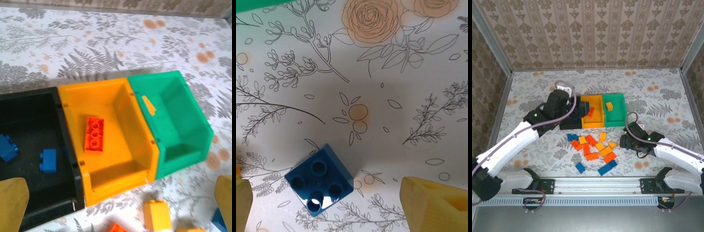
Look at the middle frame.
how much further forward from the fingertips to the blue brick at (320, 179)
I need it in m. Leave out the unit. 0.02
